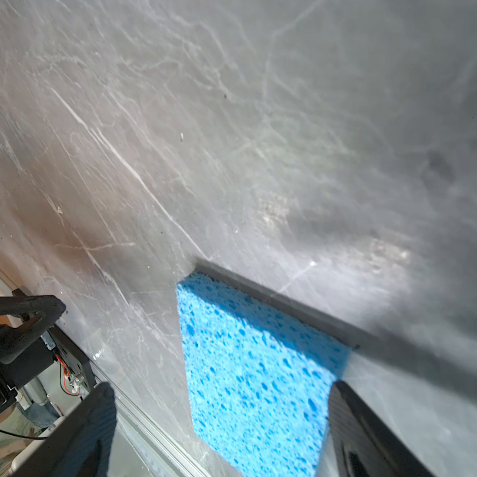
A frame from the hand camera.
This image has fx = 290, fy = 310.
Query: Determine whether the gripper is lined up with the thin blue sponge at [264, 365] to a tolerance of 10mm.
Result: No
